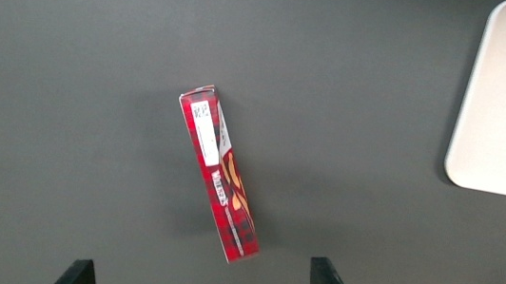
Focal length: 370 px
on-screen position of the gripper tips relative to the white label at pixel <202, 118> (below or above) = Below
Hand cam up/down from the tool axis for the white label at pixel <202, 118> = Up
